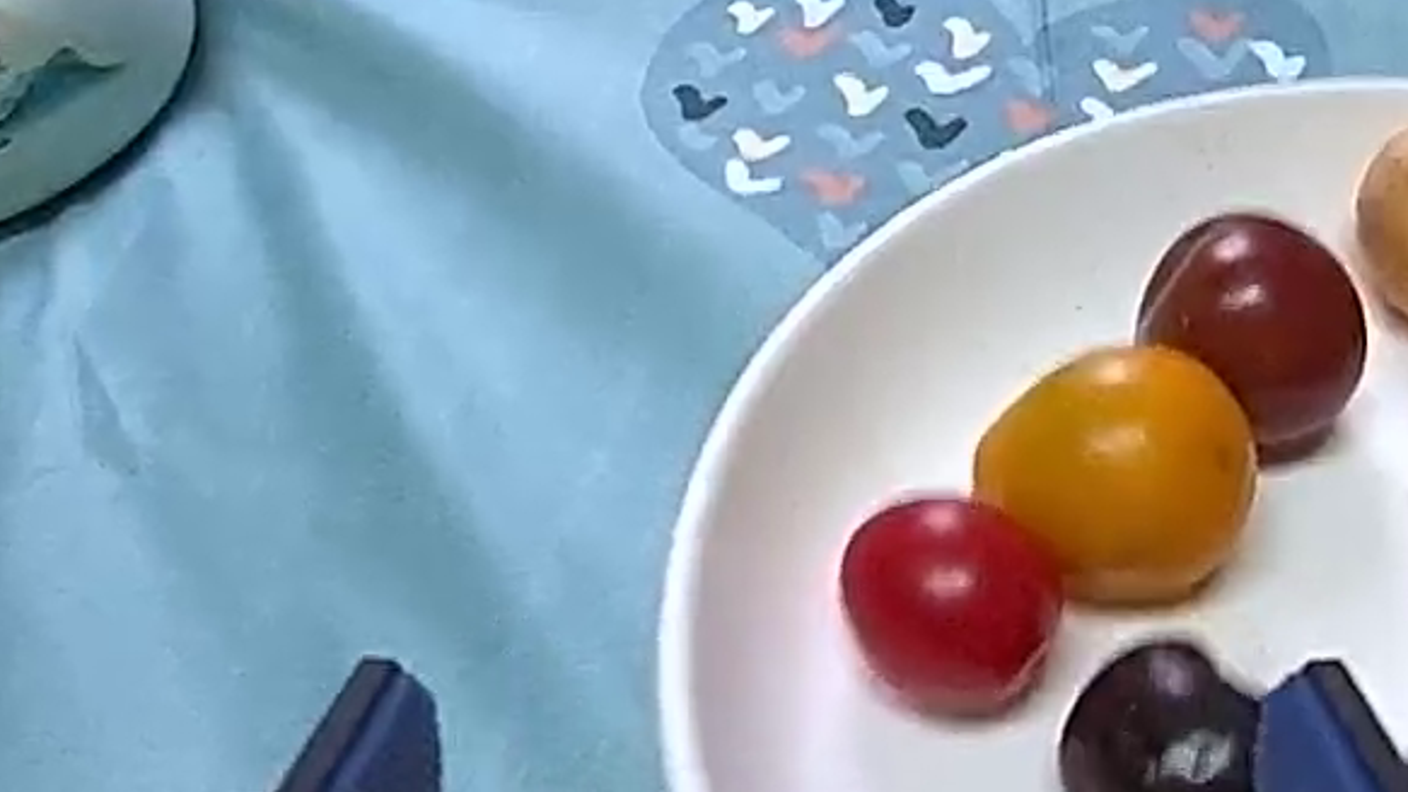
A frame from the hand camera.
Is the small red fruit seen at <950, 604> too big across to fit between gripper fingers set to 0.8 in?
yep
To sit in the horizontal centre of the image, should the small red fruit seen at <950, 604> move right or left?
left
